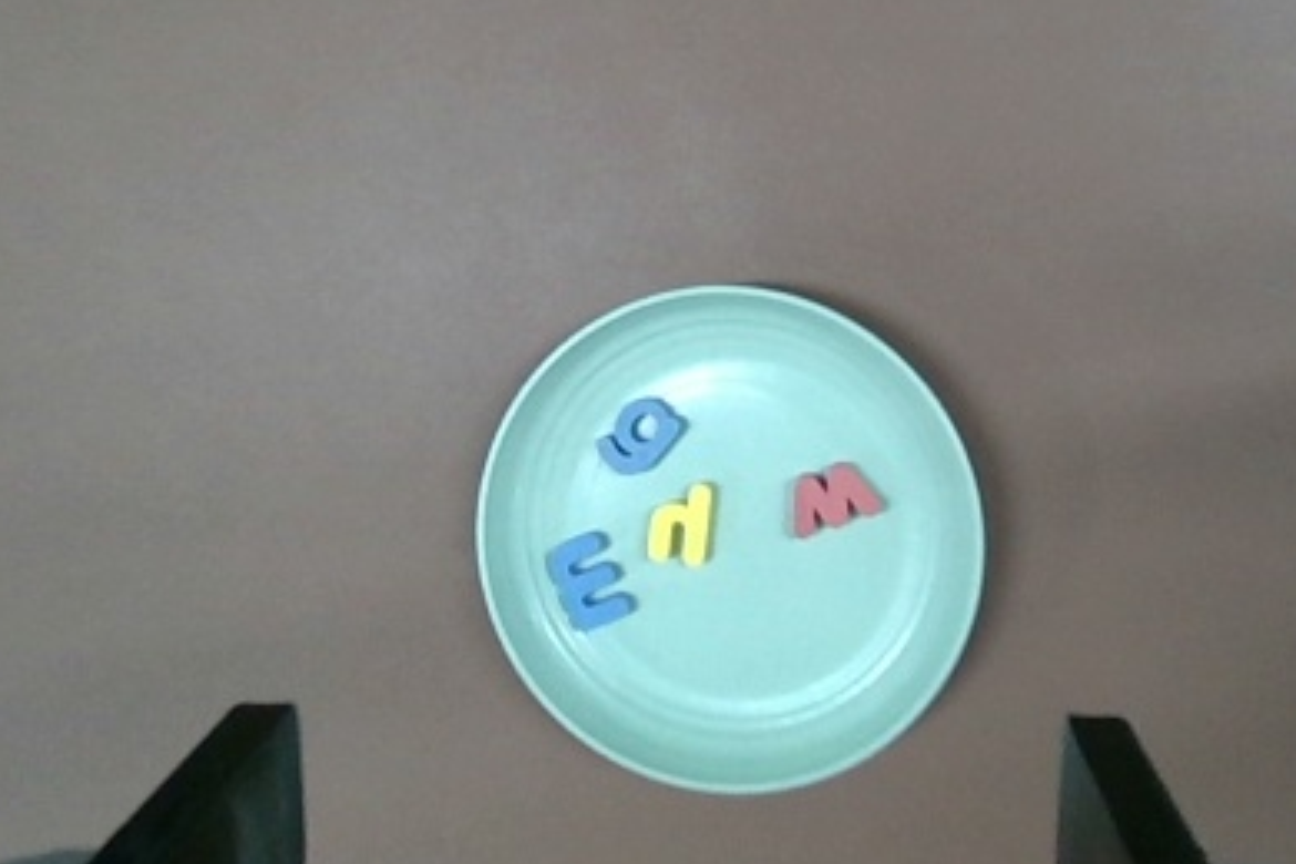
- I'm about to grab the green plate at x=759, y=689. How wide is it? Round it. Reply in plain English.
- The green plate at x=759, y=689 has a width of 8 inches.
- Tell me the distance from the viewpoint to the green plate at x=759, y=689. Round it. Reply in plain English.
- Seen from the camera, the green plate at x=759, y=689 lies at a depth of 21 inches.
